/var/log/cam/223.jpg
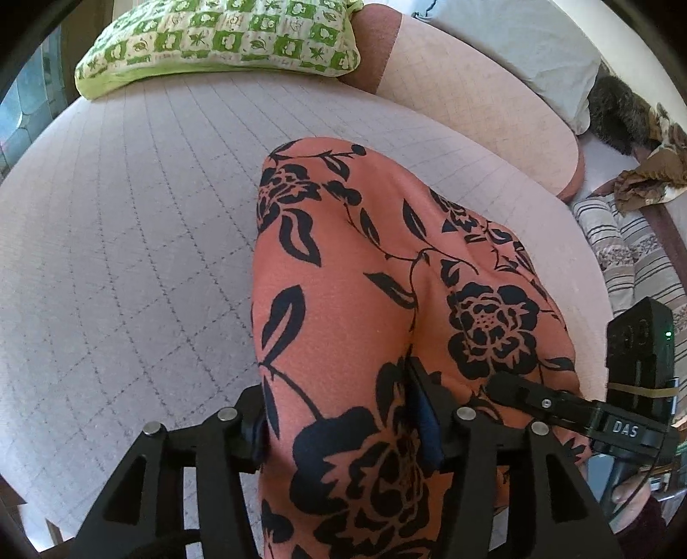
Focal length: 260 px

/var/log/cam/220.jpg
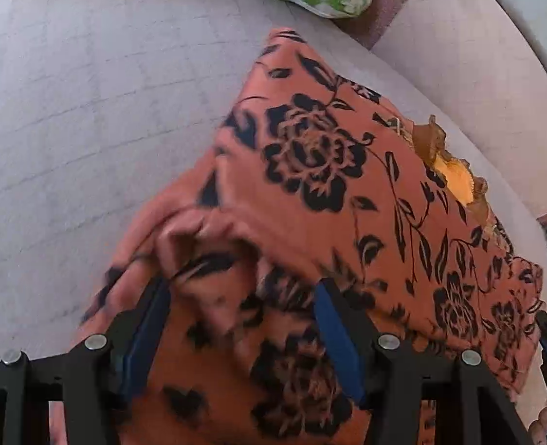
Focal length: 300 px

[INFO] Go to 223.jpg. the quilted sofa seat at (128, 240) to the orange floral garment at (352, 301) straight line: 16.1 cm
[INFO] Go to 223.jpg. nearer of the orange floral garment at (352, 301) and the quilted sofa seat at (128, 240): the orange floral garment
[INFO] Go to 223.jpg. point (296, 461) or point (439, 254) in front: point (296, 461)
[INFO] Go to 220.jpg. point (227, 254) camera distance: 12.0 cm
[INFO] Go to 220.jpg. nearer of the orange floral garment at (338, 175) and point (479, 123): the orange floral garment at (338, 175)
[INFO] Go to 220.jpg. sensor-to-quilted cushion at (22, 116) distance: 11.4 cm
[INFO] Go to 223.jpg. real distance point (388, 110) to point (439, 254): 32.2 cm
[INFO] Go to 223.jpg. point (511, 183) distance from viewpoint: 40.4 cm
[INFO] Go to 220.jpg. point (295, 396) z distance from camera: 12.0 cm
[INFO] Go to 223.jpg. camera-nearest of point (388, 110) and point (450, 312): point (450, 312)
